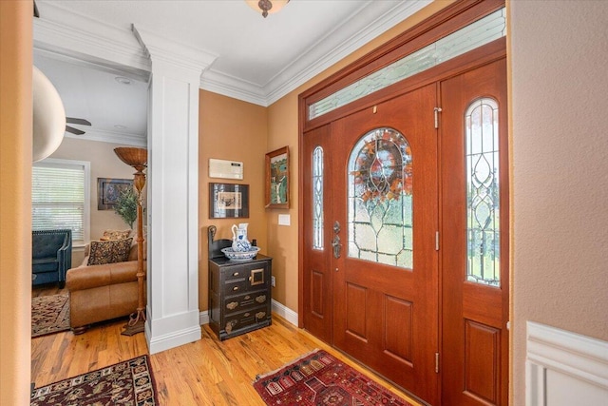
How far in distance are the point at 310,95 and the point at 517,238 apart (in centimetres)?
233

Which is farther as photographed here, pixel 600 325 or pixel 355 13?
pixel 355 13

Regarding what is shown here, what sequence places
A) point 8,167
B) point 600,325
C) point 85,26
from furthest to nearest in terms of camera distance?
1. point 85,26
2. point 600,325
3. point 8,167

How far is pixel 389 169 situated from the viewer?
1.96m

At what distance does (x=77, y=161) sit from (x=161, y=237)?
3.85 meters

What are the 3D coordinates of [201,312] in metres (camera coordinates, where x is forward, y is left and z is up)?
(2.90, 1.13, -1.21)

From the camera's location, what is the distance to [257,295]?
2.77 meters

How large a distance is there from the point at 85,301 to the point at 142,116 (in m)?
2.92

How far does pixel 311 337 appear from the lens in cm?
260

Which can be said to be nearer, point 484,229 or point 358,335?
point 484,229

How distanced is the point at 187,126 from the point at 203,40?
796 mm

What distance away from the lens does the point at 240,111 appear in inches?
125

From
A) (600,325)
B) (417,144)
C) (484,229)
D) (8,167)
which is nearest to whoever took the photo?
(8,167)

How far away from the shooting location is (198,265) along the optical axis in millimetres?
2729

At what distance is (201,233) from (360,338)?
192cm

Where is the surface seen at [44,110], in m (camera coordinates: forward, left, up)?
(0.71, 0.70, 0.25)

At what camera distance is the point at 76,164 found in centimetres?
483

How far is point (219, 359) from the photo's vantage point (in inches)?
87.7

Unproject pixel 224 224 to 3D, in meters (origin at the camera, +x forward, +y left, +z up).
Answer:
(3.06, 0.92, -0.25)

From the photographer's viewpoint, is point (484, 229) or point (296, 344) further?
point (296, 344)

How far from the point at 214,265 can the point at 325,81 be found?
2.14 meters

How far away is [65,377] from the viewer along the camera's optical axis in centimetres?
199

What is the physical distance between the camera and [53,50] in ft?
7.12
